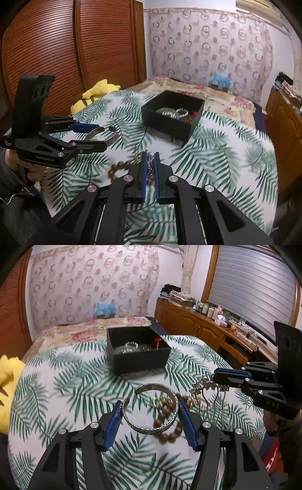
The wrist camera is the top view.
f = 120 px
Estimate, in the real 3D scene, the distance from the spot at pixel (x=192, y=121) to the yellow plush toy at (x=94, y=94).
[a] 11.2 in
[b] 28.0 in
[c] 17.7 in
[b]
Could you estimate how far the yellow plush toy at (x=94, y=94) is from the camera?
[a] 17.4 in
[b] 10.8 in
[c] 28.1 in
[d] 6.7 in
[c]
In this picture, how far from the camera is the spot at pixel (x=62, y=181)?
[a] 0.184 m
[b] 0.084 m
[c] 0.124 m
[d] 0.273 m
[a]
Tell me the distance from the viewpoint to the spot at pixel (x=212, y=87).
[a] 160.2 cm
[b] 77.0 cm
[a]
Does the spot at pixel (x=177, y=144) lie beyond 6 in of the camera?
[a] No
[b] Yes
[b]
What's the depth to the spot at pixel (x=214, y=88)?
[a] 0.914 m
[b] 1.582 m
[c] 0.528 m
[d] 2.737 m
[b]
